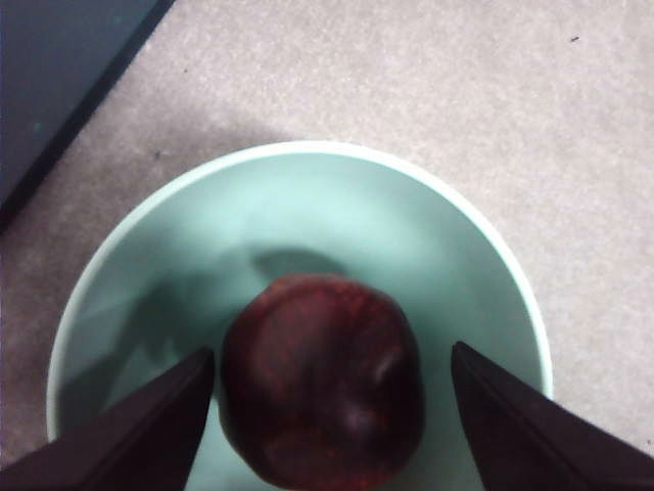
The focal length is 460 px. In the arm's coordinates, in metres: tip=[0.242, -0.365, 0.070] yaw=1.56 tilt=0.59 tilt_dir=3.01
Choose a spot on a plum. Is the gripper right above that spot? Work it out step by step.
Plum: pixel (322, 384)
Going straight down, the gripper lands at: (338, 357)
Error right in the image ~ -0.005 m
Error up in the image ~ -0.006 m
Image right, in the arm's axes = (cos(yaw), sin(yaw)) = (cos(1.56), sin(1.56)) = (0.011, 1.000)
Image up, in the arm's axes = (-sin(yaw), cos(yaw)) = (-1.000, 0.011)
Move = error right * image right + error up * image up = -0.005 * (0.011, 1.000) + (-0.006) * (-1.000, 0.011) = (0.006, -0.005) m
New position = tip + move = (0.242, -0.365) + (0.006, -0.005) = (0.248, -0.370) m
Length of the move = sqrt(0.006**2 + (-0.005)**2) = 0.008 m
Lined up (within 0.02 m)? 0.008 < 0.02, so yes
